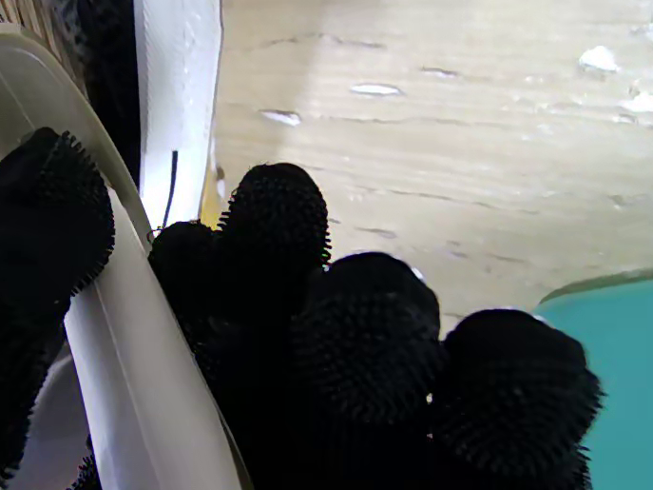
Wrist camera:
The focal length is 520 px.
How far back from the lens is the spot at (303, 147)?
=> 25.3 cm or so.
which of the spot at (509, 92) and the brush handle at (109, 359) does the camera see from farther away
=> My answer is the spot at (509, 92).
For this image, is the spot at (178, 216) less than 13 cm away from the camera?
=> No
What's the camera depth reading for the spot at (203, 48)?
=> I'd say 15.8 cm.
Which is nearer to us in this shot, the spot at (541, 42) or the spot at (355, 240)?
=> The spot at (541, 42) is closest.
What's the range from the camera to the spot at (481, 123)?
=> 21.8 cm, roughly.
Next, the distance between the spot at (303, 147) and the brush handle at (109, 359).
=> That's roughly 18.6 cm.
